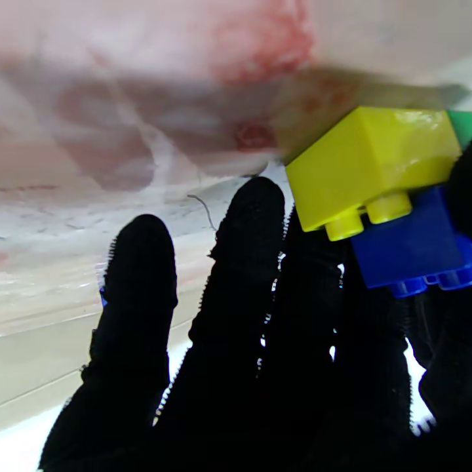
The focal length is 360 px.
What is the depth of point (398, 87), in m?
0.073
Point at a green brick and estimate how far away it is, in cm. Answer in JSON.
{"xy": [464, 120], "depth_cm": 9.4}
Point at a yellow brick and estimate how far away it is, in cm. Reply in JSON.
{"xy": [385, 155], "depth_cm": 7.7}
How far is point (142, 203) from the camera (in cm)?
9.8
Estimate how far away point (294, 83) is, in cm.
6.2
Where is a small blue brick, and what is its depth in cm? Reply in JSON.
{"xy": [414, 256], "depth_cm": 8.5}
